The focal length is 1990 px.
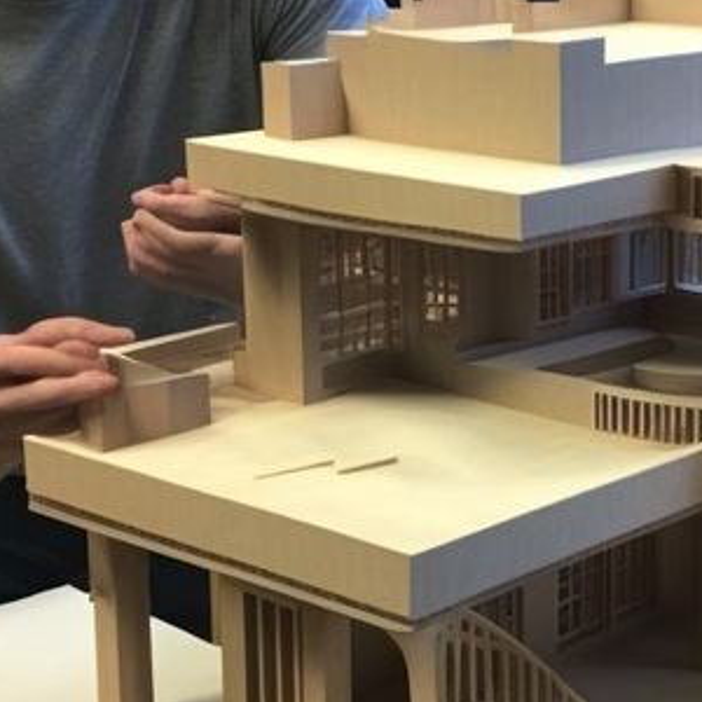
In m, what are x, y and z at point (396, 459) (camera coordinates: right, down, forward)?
(0.04, 0.09, 1.64)

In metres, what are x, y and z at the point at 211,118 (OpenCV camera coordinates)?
(-0.19, -0.32, 2.75)

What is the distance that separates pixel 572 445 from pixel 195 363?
40 centimetres

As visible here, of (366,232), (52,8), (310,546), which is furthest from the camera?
(52,8)

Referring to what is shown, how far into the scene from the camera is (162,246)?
2.07 m

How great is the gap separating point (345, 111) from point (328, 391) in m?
0.26

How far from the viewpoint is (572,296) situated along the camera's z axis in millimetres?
1961

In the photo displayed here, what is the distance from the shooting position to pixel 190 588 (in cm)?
258

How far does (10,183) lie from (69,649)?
80 centimetres

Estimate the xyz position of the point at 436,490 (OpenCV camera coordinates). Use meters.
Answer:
(0.07, 0.11, 1.56)

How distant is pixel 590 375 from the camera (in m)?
1.83

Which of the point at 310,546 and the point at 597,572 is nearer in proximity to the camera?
the point at 310,546

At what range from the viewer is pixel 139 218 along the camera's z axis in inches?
82.7

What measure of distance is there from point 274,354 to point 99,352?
0.54 feet

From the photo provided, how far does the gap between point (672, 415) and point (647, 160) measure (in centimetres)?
23

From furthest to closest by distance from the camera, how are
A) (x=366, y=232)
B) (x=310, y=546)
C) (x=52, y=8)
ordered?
(x=52, y=8) → (x=366, y=232) → (x=310, y=546)

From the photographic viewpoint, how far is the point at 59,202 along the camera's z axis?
8.67 feet

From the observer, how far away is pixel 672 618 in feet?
6.35

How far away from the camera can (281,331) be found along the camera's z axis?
5.95 feet

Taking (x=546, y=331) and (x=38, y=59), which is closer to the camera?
(x=546, y=331)

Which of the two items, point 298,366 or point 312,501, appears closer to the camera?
point 312,501

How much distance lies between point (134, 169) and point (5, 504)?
0.48 meters

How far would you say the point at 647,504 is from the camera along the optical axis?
1600mm
